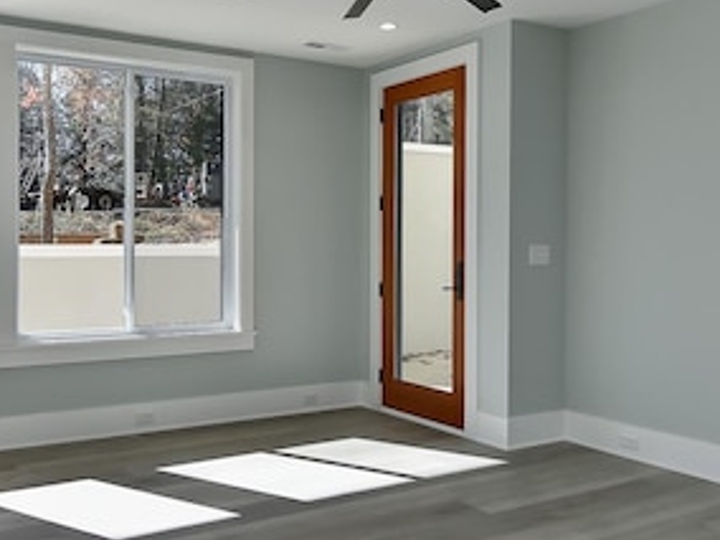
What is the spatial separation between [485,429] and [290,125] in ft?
8.53

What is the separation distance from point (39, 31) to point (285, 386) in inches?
118

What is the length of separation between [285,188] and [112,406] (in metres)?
2.01

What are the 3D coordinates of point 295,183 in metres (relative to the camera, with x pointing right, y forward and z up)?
(-0.50, 6.15, 0.65)

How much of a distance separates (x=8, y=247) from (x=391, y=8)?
274 cm

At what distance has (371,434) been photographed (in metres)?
5.55

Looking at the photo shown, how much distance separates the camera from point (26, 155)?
16.6ft

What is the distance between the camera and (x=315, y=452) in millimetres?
5052

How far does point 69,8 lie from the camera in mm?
4742

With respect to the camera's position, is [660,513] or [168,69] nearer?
[660,513]

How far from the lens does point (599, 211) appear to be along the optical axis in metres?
5.34

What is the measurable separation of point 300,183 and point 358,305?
42.7 inches

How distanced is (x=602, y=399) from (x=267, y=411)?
2.32 m

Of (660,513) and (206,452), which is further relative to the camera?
(206,452)

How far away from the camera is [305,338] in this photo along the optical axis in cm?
625

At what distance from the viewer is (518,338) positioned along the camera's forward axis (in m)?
5.27

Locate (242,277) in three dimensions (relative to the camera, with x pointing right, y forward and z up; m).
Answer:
(-0.86, 5.87, -0.05)

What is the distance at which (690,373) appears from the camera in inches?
190

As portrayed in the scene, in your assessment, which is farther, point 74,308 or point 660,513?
point 74,308

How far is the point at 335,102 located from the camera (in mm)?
6333

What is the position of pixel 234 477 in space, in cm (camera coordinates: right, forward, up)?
(-70, 446, -114)
